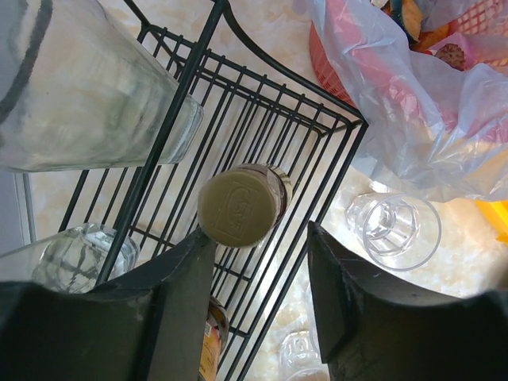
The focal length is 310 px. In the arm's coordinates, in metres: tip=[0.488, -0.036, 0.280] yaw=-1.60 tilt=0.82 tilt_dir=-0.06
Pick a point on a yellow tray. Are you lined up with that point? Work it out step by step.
Yellow tray: at (494, 210)
Spot straight below the gripper: (260, 230)
Offset right in the picture ~ 0.277 m
Offset up in the picture ~ -0.015 m (as if seen from straight overhead; perspective puts the point's pixel above the landing spot)
Picture right, in the arm's axes = (cos(yaw), sin(yaw)) = (cos(-1.60), sin(-1.60)) = (-0.029, -1.000)
Picture up, in the arm's axes = (-sin(yaw), cos(yaw)) = (1.000, -0.029)
Move = offset right * picture right + offset up * picture up = 0.277 * (-0.029, -1.000) + (-0.015) * (1.000, -0.029) = (-0.023, -0.277) m
Goal = tip + move = (0.488, -0.036) + (-0.023, -0.277) = (0.465, -0.313) m
Distance to move = sqrt((-0.023)**2 + (-0.277)**2) = 0.278 m
Lined up (within 0.02 m)? 0.278 >= 0.02, so no
